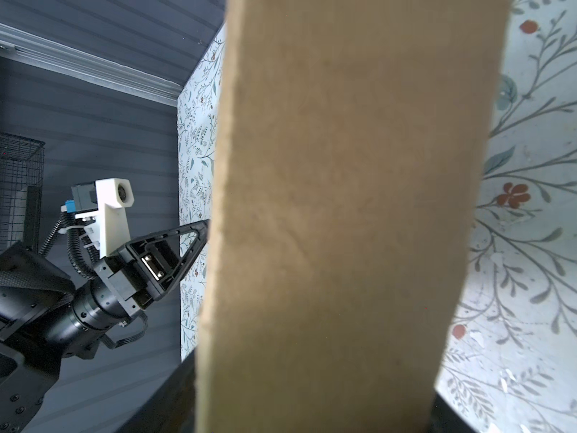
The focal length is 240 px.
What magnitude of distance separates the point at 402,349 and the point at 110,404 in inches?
31.04

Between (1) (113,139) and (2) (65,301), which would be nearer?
(2) (65,301)

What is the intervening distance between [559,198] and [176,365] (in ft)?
2.680

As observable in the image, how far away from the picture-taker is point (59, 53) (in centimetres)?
56.4

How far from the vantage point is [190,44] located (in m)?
0.584

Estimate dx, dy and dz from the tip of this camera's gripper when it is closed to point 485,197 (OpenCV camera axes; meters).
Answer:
(0.130, -0.060, 0.063)

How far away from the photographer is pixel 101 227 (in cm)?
26.8

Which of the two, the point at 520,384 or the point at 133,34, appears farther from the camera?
the point at 133,34

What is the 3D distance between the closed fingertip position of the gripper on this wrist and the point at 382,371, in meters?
0.046

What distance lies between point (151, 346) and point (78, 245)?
0.486 meters

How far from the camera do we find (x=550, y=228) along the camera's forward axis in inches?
5.34

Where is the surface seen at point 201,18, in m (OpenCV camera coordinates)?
(-0.185, -0.397, 0.516)

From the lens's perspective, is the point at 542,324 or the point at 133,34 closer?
the point at 542,324

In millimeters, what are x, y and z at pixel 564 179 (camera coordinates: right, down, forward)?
(155, -19, 131)

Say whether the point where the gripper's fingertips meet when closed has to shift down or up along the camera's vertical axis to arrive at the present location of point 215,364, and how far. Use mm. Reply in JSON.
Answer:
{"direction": "up", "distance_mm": 18}

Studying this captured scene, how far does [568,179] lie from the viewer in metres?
0.130

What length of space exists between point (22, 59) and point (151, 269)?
0.636m

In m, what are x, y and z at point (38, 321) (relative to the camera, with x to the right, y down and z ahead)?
(-0.264, 0.104, 0.269)

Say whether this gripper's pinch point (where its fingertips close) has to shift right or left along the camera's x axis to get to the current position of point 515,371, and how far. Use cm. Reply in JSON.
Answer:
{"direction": "right", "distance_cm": 13.9}

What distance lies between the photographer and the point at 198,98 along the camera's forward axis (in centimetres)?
58.0

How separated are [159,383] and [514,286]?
0.786m

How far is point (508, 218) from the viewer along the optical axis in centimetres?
15.0

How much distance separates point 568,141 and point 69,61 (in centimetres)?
86.0

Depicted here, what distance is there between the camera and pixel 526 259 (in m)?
0.143

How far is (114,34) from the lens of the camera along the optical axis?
544 mm

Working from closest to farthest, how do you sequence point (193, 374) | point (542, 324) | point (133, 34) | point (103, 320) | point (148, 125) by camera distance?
point (193, 374) → point (542, 324) → point (103, 320) → point (133, 34) → point (148, 125)

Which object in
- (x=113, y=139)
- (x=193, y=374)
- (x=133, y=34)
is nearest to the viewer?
(x=193, y=374)
